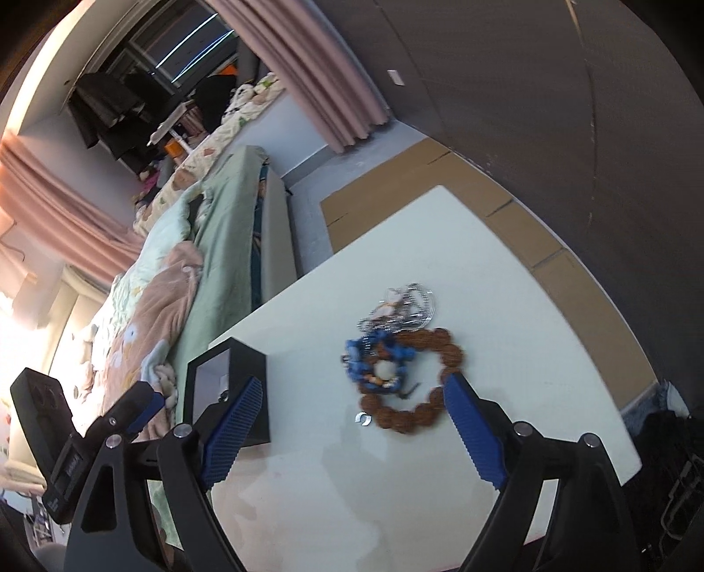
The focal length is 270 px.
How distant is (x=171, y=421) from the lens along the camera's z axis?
15.28 inches

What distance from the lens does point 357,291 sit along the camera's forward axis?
0.305 metres

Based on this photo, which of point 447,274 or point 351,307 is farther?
point 351,307

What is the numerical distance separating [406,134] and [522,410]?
1557 millimetres

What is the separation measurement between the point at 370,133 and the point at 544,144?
138.7cm

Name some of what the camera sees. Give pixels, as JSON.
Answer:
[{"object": "brown bead bracelet", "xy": [440, 352]}, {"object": "small silver ring", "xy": [362, 419]}]

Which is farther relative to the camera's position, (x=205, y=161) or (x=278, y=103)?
(x=205, y=161)

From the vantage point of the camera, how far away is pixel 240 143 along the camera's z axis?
1388 millimetres

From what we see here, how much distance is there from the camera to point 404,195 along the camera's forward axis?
1054 millimetres

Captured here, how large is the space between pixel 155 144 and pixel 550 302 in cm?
268.0

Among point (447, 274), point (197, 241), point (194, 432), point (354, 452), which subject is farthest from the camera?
point (197, 241)

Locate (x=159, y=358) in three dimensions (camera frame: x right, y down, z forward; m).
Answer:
(-0.403, 0.118, 0.451)

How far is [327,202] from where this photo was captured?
134.3 cm

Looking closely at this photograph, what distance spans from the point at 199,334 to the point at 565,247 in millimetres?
949

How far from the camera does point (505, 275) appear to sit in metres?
0.214

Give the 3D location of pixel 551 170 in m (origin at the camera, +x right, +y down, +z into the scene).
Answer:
(0.492, -0.326, 0.474)

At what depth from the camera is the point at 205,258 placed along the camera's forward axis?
67.4cm

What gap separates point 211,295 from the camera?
1.799 feet
